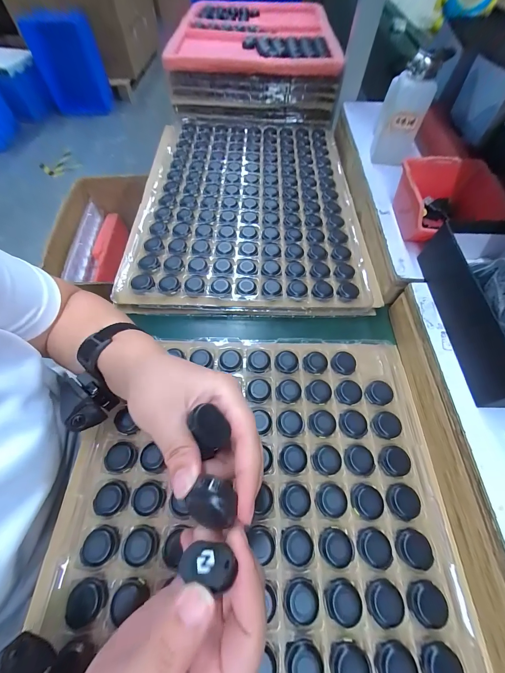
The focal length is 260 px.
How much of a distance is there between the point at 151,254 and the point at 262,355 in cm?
22.9

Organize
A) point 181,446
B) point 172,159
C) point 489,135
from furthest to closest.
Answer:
1. point 172,159
2. point 489,135
3. point 181,446

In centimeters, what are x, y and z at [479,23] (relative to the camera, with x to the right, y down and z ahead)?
(40.2, -55.5, 45.4)

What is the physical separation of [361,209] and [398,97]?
0.15 metres

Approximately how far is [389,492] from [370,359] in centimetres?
14.8

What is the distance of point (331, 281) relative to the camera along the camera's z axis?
1.221 ft

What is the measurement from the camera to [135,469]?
0.27m

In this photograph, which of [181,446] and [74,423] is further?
[74,423]

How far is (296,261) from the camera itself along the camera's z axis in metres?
0.39

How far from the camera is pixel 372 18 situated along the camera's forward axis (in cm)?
43.4

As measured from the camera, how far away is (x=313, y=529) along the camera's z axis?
24.6 centimetres

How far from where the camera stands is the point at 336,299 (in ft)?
1.17

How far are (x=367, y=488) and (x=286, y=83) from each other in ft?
2.46

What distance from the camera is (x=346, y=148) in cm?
53.0

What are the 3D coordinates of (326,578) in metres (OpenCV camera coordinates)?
(0.066, 0.216, 0.229)

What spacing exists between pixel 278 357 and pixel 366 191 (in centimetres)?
32.6

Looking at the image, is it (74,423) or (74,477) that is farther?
(74,477)

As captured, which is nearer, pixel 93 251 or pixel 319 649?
pixel 319 649

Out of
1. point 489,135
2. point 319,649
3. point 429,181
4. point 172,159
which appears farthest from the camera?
point 172,159

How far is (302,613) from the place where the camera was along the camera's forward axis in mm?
215

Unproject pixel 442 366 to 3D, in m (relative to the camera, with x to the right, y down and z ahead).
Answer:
(0.202, 0.032, 0.271)

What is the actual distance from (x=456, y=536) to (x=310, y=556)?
0.462 feet

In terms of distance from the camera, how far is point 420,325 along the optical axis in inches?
11.96
